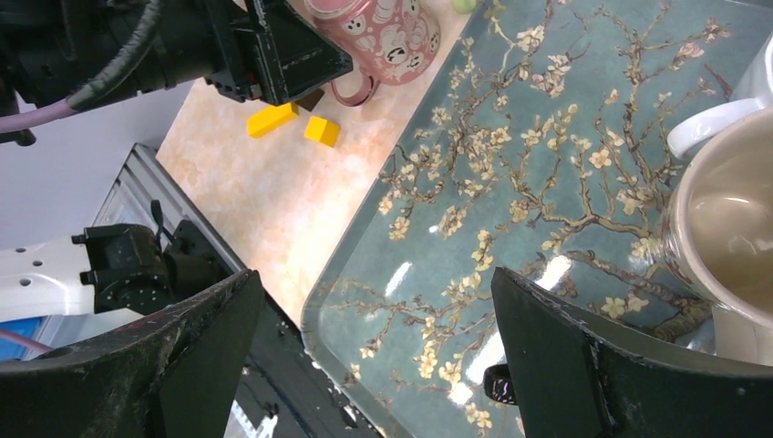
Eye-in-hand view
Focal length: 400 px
(1) Is the arm lined up on the mug at pixel x=385, y=31, give or take 10 mm?
Solution: No
(2) By how much should the gripper move forward to bring its tips level with the mug at pixel x=385, y=31? Tell me briefly.
Solution: The mug at pixel x=385, y=31: 262 mm.
(3) Which lies nearer to the arm's fingertips, the yellow cube at pixel x=323, y=130 or the tray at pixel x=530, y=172? Answer in a sentence.
Solution: The tray is the closer one.
